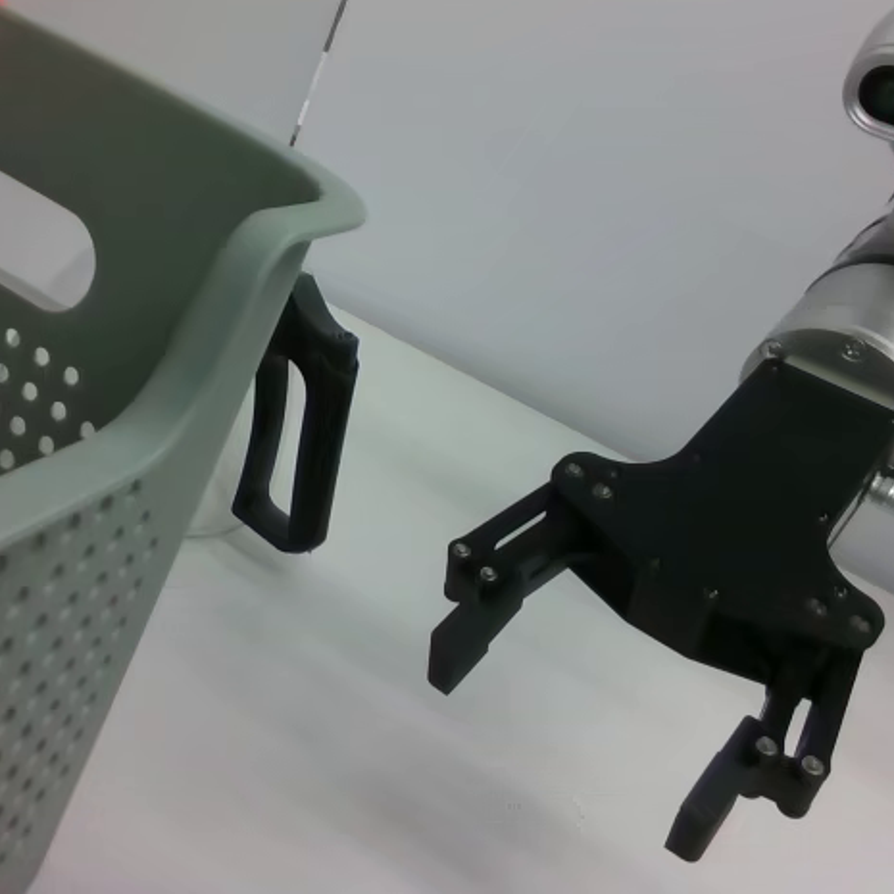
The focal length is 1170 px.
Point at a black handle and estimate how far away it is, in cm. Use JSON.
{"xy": [308, 341], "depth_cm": 43.8}
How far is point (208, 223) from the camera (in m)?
0.27
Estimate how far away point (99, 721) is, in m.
0.27
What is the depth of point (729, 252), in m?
0.79
